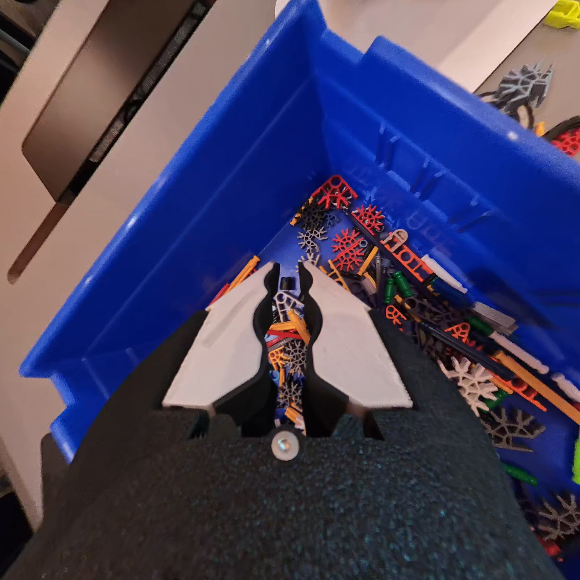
the blue bin at (219, 188) ↔ the red snowflake connector at (348, 248) distance (millimeters) ... 95
farther one between the red snowflake connector at (348, 248) and the blue bin at (219, 188) ... red snowflake connector
camera range to the surface at (491, 406) (millimeters) ... 146
the surface at (188, 381) distance from lens (millimeters) ... 69
3D distance between the surface at (446, 37) and the surface at (55, 5) (millimeters) ... 2206
